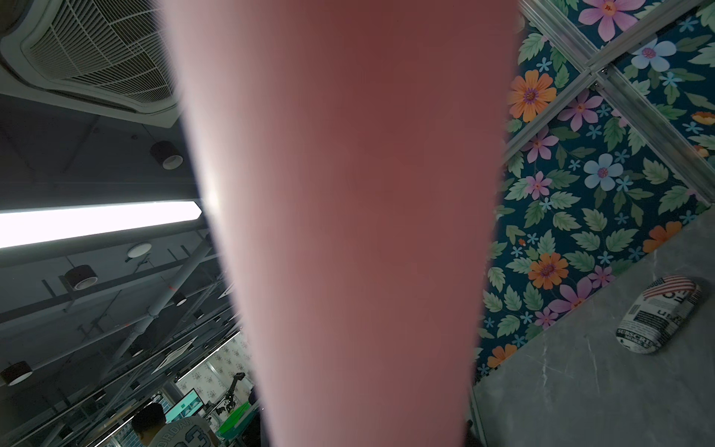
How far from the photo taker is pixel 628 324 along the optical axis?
1.531 feet

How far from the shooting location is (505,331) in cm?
74.3

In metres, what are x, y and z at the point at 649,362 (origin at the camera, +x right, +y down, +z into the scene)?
(0.483, 0.234, 0.430)

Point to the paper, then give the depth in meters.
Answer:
(349,194), 0.045 meters

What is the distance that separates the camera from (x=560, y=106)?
640mm

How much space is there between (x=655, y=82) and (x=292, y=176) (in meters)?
0.854

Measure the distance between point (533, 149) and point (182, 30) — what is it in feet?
2.602

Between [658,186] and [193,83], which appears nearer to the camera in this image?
[193,83]

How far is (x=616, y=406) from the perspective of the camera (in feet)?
1.376

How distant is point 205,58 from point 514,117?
78.9cm

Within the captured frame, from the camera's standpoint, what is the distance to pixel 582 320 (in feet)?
1.943

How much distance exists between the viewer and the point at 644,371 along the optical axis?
0.426 meters

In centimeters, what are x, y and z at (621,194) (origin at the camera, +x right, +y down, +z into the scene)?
(65.5, -5.7, 65.0)

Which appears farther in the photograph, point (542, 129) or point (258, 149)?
point (542, 129)

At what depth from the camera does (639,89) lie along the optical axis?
22.91 inches

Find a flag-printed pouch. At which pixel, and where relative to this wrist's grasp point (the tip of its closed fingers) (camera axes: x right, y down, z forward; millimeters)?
(658, 321), offset (506, 120, 343)

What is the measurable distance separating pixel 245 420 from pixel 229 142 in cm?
6.5

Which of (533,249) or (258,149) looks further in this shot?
(533,249)

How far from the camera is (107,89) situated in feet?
4.849
